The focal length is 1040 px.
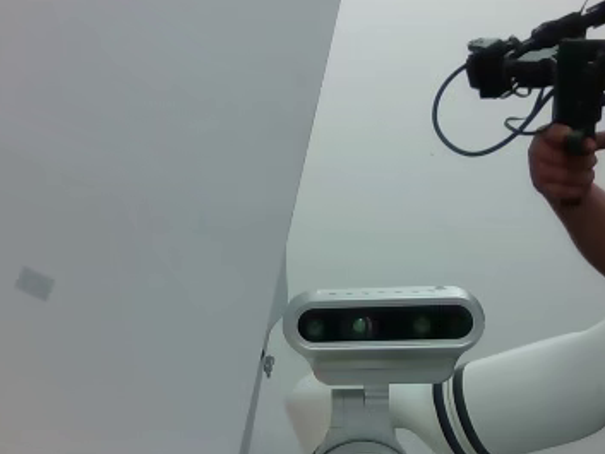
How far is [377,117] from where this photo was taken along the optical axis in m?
2.517

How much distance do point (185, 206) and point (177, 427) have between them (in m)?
0.194

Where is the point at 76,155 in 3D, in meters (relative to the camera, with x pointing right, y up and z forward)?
(-0.201, 0.065, 0.920)

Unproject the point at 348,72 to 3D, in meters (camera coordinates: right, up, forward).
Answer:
(0.106, 0.362, 2.520)

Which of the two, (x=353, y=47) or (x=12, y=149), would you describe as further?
(x=353, y=47)

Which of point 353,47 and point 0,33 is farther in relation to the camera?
point 353,47

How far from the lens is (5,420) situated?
2.943 ft

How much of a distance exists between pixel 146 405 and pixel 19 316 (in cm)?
13.9

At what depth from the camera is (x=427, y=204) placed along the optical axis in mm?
2511

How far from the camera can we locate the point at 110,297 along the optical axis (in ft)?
2.974

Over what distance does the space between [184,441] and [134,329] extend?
10.7cm

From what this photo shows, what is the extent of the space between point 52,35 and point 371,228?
163.5cm

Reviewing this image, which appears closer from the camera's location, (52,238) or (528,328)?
(52,238)

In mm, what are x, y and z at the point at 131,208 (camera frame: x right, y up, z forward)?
(-151, 17, 914)

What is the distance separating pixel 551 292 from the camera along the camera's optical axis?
2477mm

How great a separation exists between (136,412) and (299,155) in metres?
0.266

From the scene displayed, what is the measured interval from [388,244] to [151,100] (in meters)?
1.625

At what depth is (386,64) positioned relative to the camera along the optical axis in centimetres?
251.8

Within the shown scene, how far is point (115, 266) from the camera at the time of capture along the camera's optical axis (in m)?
0.909

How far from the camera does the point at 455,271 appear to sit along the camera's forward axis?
2500 mm

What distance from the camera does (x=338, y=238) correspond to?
2.513 metres
